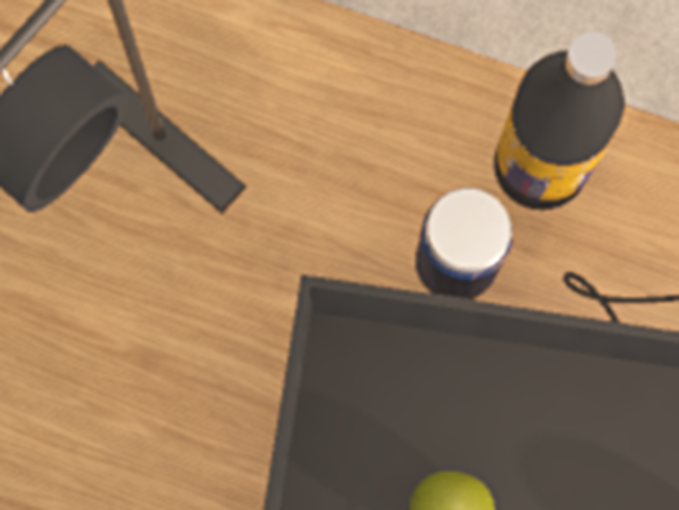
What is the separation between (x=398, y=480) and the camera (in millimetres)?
1523

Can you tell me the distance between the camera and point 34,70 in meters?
1.179

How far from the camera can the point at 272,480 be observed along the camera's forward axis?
4.613ft

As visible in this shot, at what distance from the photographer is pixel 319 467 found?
1525 millimetres

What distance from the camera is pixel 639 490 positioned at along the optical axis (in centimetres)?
152.3

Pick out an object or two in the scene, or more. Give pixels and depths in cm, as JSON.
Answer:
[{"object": "bottle", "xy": [559, 124], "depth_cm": 136.1}]

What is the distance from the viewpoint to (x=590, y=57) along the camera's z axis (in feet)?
4.197

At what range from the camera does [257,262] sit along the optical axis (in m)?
1.558
